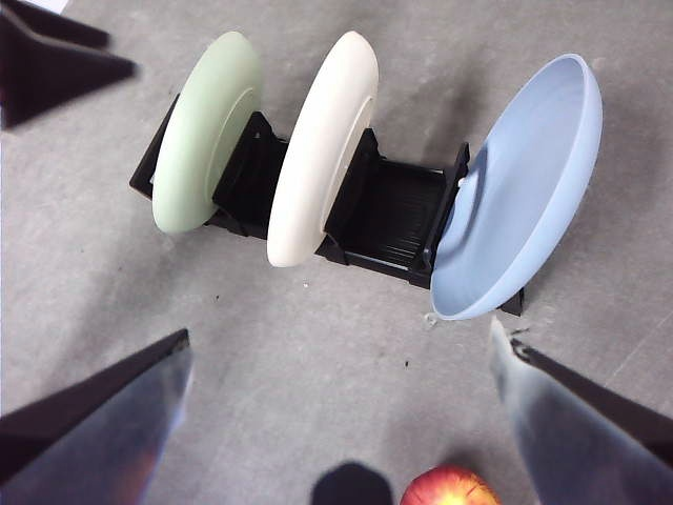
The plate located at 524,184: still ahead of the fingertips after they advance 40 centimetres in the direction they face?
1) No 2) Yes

1) No

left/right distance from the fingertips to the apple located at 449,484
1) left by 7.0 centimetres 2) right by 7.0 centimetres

2) right by 7.0 centimetres

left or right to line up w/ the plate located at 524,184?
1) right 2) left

1) right

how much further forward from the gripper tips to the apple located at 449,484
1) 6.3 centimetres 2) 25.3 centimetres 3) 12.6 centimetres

3) 12.6 centimetres

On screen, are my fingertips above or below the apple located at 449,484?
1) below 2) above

2) above

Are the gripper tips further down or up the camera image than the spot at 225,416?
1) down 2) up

2) up

